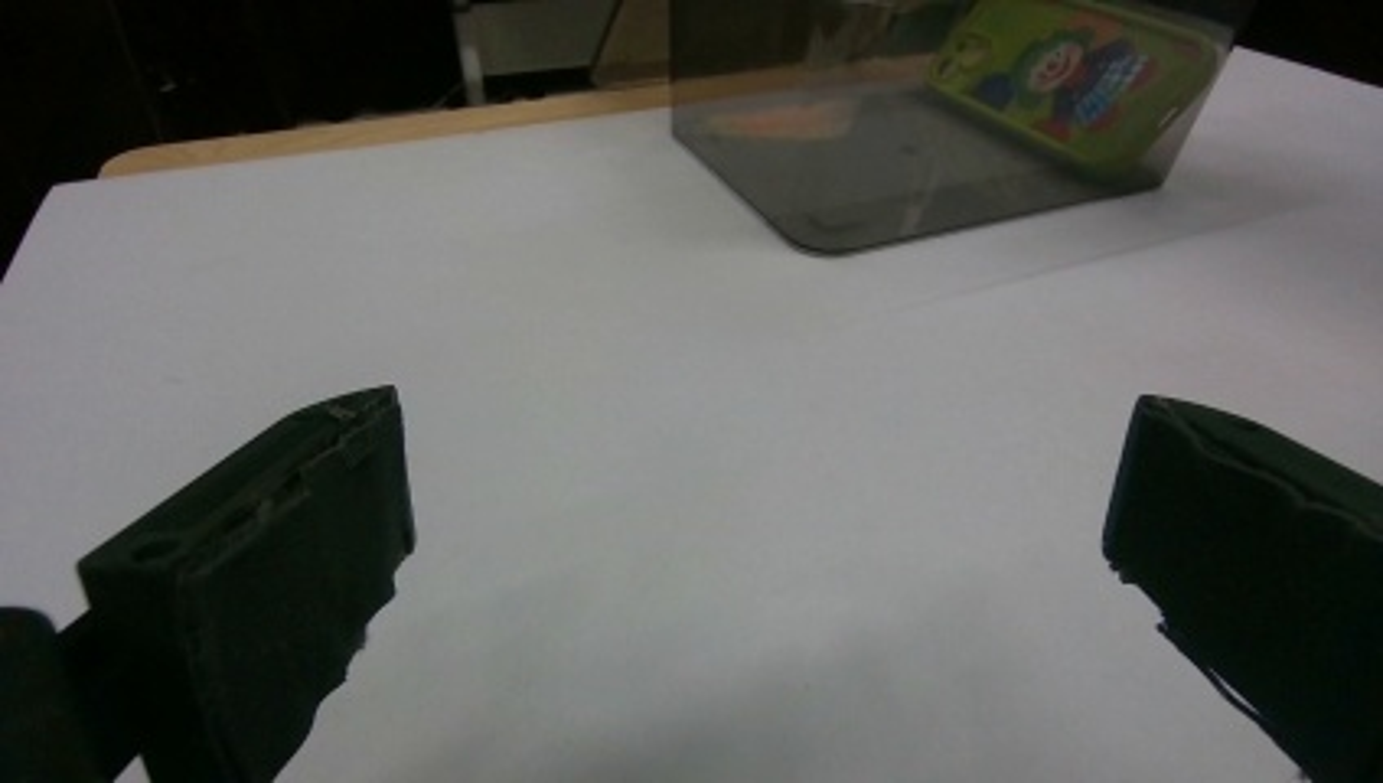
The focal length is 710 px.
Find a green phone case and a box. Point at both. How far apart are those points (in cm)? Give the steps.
Green phone case: pixel (1078, 73), depth: about 29.0 cm
Box: pixel (895, 122), depth: about 26.9 cm
Difference across the image: about 8.7 cm
Depth difference = 29.0 - 26.9 = 2.1 cm
Straight-line distance = sqrt(difference across the image^2 + depth difference^2) = sqrt(8.7^2 + 2.1^2) = 8.9 cm
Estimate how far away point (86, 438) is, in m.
0.212
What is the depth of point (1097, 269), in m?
0.301
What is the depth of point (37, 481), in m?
0.199
